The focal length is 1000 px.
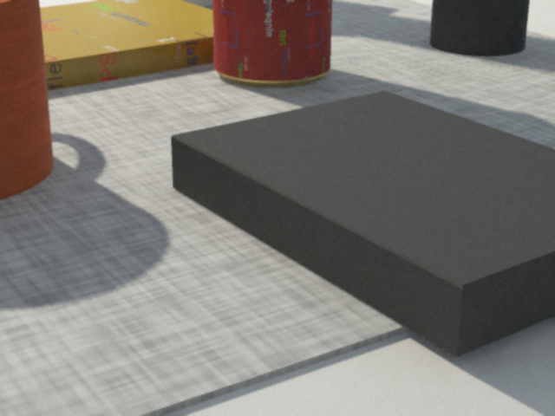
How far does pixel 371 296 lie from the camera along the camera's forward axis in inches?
12.25

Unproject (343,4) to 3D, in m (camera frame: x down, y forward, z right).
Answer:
(-0.153, 0.755, 0.050)

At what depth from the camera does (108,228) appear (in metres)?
0.369

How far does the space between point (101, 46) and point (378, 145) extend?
0.236 meters

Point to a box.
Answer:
[392, 209]

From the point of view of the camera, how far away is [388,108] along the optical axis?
1.409ft

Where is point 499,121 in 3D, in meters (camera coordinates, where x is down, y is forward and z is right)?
(-0.042, 0.489, 0.109)

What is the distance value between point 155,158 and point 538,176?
0.555 ft

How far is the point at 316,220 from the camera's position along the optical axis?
0.327 m

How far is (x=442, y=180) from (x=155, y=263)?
104 millimetres

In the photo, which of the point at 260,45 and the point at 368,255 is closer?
the point at 368,255

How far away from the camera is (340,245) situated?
0.319 m

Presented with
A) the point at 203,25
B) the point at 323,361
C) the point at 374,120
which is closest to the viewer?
the point at 323,361

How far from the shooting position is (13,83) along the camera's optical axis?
0.385 meters

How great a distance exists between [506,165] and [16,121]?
188 mm

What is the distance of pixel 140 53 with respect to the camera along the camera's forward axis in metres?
0.561

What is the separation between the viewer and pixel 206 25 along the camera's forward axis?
0.615 meters

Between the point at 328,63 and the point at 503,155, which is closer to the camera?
the point at 503,155
